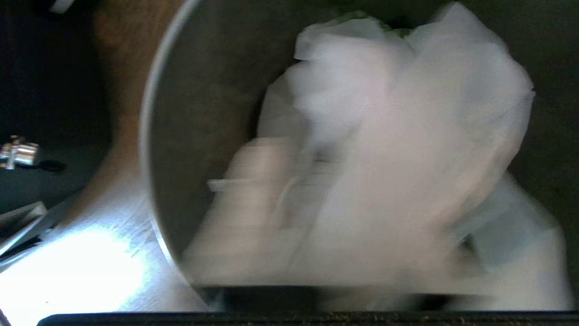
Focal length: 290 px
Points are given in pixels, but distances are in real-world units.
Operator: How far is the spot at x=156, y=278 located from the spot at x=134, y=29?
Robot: 47.7 cm
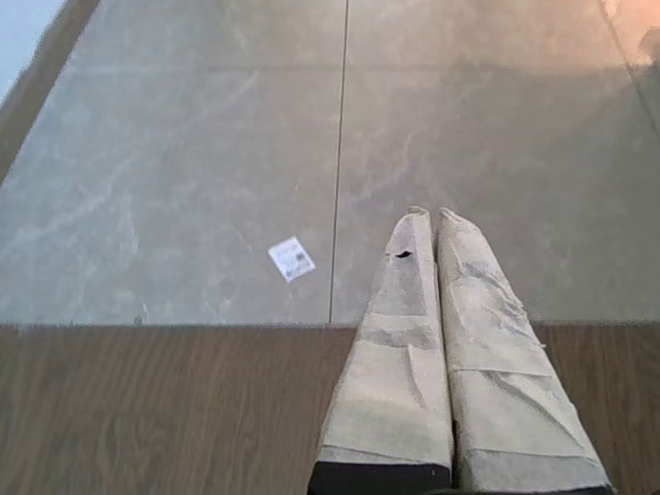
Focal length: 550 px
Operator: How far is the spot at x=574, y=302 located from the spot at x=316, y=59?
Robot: 75.4 cm
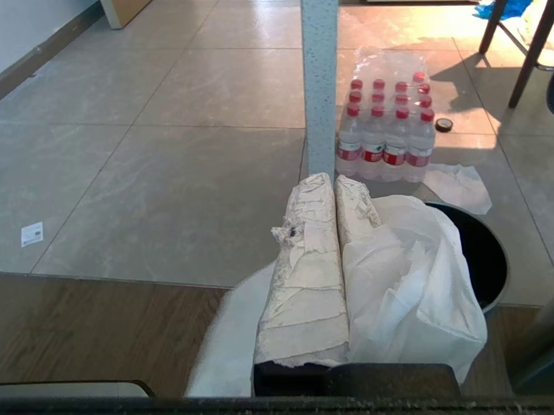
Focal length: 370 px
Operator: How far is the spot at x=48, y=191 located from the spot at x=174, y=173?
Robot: 36.7 cm
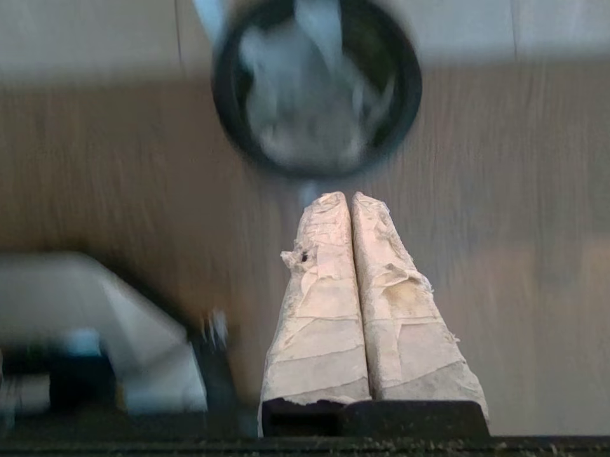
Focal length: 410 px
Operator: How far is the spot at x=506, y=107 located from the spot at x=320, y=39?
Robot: 48.8 cm
